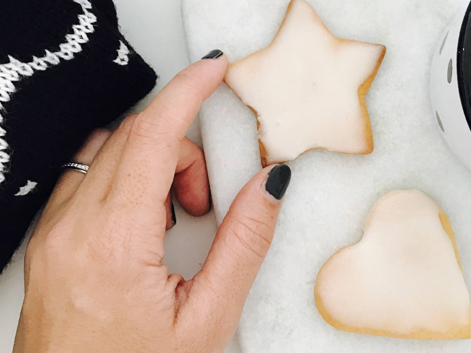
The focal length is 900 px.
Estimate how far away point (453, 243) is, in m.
0.383
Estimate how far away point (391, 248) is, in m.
0.382
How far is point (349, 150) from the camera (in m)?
0.385
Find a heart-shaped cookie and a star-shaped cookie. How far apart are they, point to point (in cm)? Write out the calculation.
Heart-shaped cookie: at (398, 275), depth ≈ 38.1 cm
Star-shaped cookie: at (308, 88), depth ≈ 38.9 cm
Difference across the image ≈ 8.8 cm
Depth difference = 38.9 - 38.1 = 0.8 cm
Straight-line distance = √(difference across the image² + depth difference²) = √(8.8² + 0.8²) = 8.8 cm
